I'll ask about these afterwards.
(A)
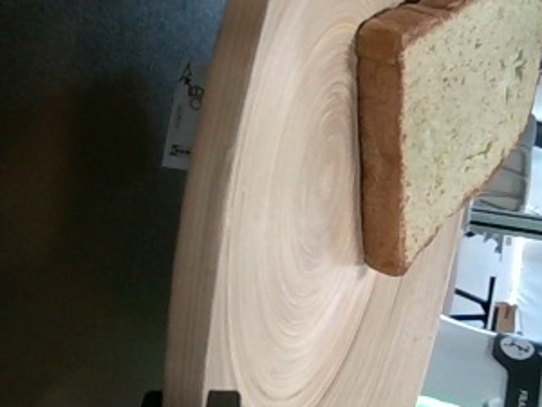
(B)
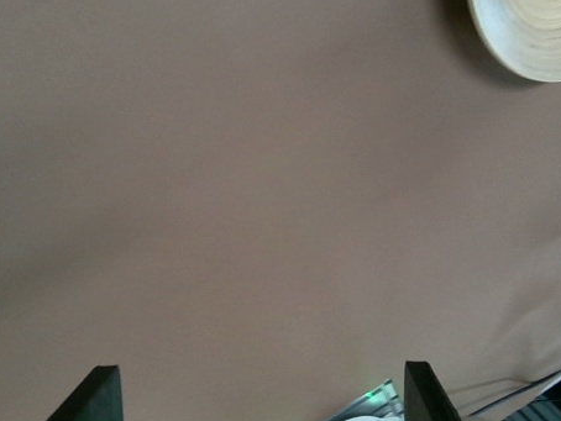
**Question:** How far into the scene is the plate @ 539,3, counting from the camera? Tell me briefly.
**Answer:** 526 millimetres.

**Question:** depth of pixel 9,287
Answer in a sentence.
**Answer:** Its depth is about 483 millimetres.

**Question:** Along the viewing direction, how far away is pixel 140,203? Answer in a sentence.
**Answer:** Pixel 140,203 sits about 490 millimetres away.

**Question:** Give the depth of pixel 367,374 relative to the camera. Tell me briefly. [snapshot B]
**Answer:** Maybe 694 millimetres.

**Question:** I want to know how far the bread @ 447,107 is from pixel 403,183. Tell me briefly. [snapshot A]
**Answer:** ~32 millimetres

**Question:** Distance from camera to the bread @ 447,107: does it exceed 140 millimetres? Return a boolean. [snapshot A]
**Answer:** true

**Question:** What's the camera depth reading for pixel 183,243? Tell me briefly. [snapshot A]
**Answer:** 122 millimetres from the camera.

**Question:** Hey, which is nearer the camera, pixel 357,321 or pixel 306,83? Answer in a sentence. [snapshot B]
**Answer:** Pixel 306,83 is in front.

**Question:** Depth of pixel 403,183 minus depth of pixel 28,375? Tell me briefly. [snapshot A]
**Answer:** by 66 millimetres

